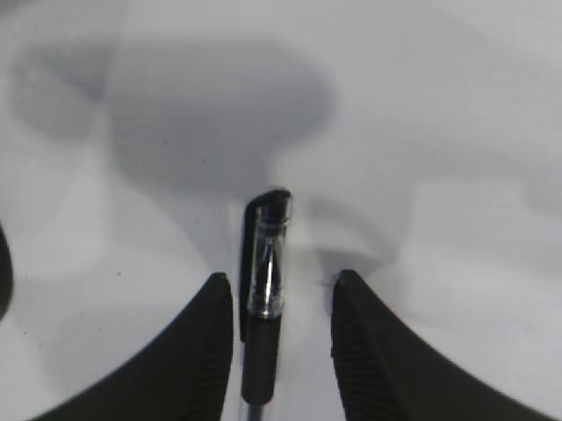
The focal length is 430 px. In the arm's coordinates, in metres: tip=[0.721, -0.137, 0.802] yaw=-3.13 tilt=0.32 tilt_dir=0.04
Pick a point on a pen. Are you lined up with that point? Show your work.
Pen: at (262, 299)
Where the gripper would land: (278, 283)
Gap right in the picture ≈ -0.004 m
Gap up in the picture ≈ -0.004 m
Picture right, in the arm's axes = (cos(yaw), sin(yaw)) = (cos(-3.13), sin(-3.13)) = (-1.000, -0.012)
Picture up, in the arm's axes = (-sin(yaw), cos(yaw)) = (0.012, -1.000)
Move = gap right × picture right + gap up × picture up = -0.004 × (-1.000, -0.012) + (-0.004) × (0.012, -1.000) = (0.004, 0.004) m
New position = tip + move = (0.721, -0.137) + (0.004, 0.004) = (0.725, -0.133) m
Length of the move = √(0.004² + 0.004²) = 0.006 m
Lined up (within 0.02 m)? 0.006 < 0.02, so yes
